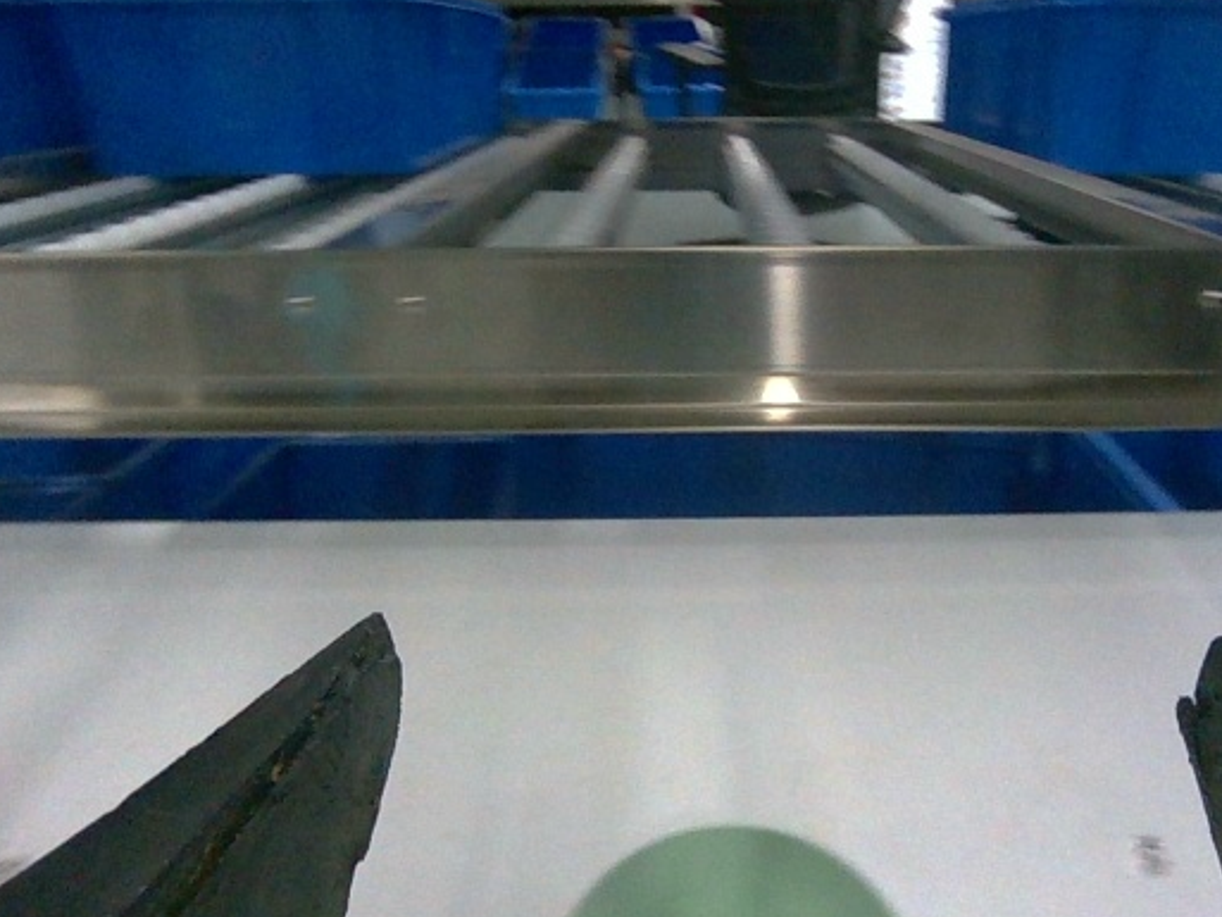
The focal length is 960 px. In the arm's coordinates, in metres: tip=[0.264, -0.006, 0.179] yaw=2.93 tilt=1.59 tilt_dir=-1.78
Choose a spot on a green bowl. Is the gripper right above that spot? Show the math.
Green bowl: at (739, 913)
Spot straight below the gripper: below the image
Error right in the image: about -0.002 m
Error up in the image: about 0.146 m
Image right, in the arm's axes = (cos(yaw), sin(yaw)) = (cos(2.93), sin(2.93)) = (-0.978, 0.210)
Image up, in the arm's axes = (-sin(yaw), cos(yaw)) = (-0.210, -0.978)
Move = error right * image right + error up * image up = -0.002 * (-0.978, 0.210) + 0.146 * (-0.210, -0.978) = (-0.029, -0.143) m
Goal = tip + move = (0.264, -0.006) + (-0.029, -0.143) = (0.235, -0.149) m
Length of the move = sqrt((-0.029)^2 + (-0.143)^2) = 0.146 m
Lined up (within 0.02 m)? 0.146 >= 0.02, so no
